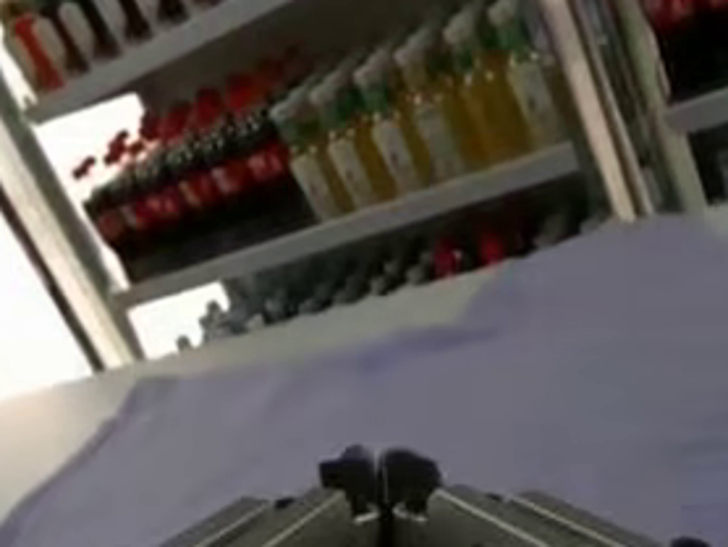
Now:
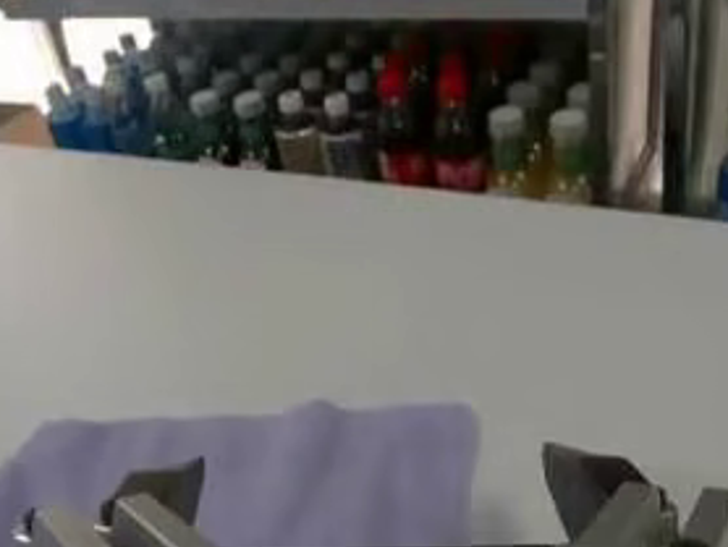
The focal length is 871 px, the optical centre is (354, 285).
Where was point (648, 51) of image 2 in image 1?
[628, 173]
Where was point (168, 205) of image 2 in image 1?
[378, 316]
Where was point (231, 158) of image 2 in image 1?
hidden
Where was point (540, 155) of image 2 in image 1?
hidden
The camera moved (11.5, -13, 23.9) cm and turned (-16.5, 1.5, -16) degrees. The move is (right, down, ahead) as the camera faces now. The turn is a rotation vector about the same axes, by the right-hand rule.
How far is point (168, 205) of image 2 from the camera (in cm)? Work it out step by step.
In image 1: (378, 316)
Lens distortion: small
Corrected for the turn = (378, 316) rotated by (16.5, -1.5, 16) degrees = (382, 66)
Disparity in x = 382 - 168 = 214 px
Pixels from centre = 382 - 354 = 28 px
Depth = (focal length * move right - pixels from centre * move ahead) / disparity = (871 * 11.5 - 28 * 23.9) / 214 = (10016.5 - 669.2) / 214 = 9347.3 / 214 = 43.7 cm
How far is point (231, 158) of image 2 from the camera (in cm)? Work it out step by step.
In image 1: hidden, so can't triangulate
Estimated depth: about 119.1 cm
